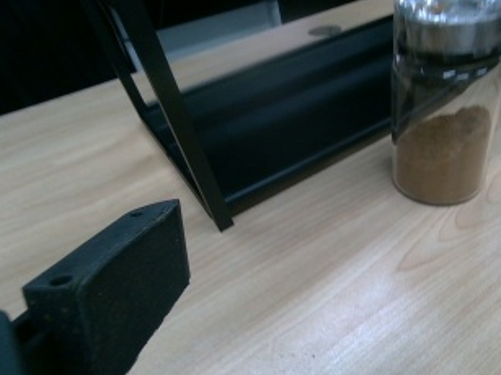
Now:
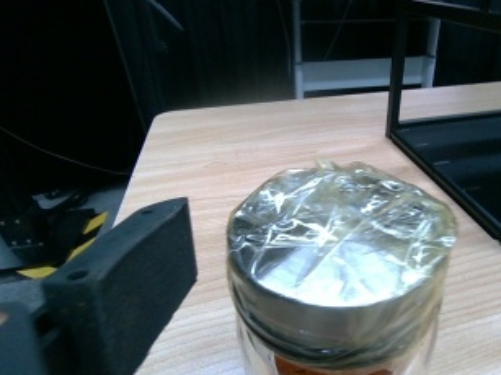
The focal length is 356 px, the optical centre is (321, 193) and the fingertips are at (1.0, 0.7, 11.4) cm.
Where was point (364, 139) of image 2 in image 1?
[117, 132]
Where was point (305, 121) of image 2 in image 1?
[54, 126]
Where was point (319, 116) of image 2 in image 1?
[75, 115]
